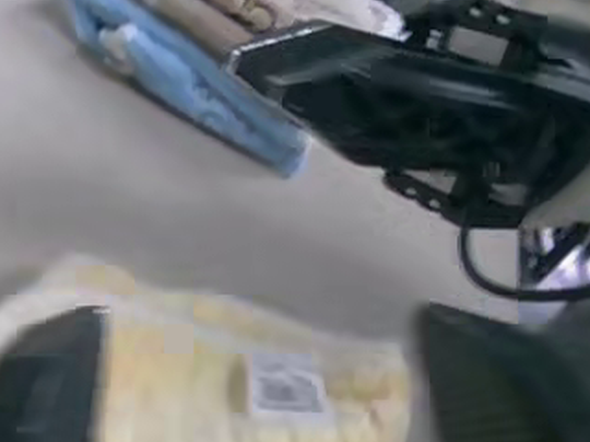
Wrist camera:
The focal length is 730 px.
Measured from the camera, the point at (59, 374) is 3.0 inches away.
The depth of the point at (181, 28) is 16.3 inches.
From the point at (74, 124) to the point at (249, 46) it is 6.8 inches.
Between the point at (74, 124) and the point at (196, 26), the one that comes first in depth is the point at (74, 124).
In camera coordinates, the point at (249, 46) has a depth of 8.0 inches.
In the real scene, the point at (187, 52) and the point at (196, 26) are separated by 0.6 inches, point to point.
